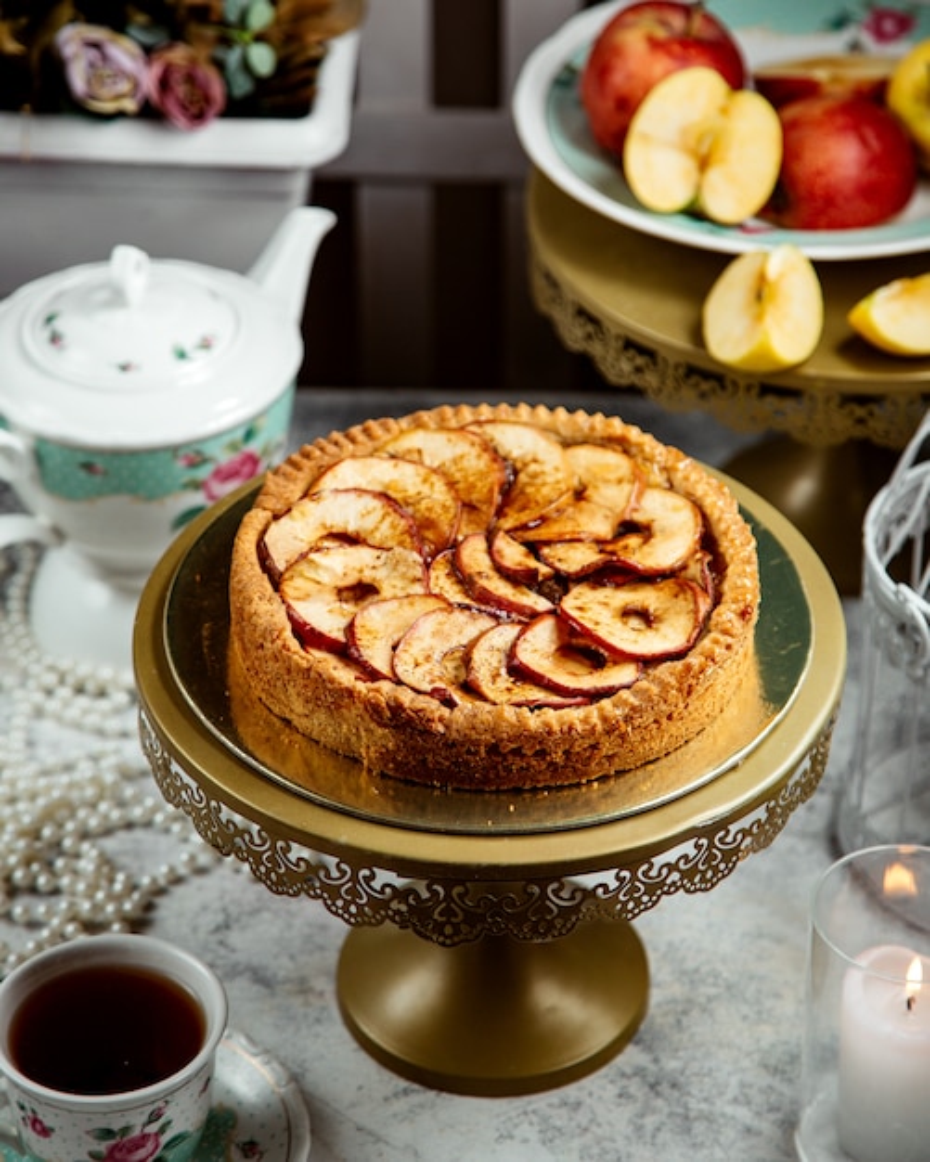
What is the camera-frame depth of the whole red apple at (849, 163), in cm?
132.4
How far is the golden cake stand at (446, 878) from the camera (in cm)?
101.8
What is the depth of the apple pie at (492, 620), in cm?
104.5
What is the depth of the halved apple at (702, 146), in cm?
132.6
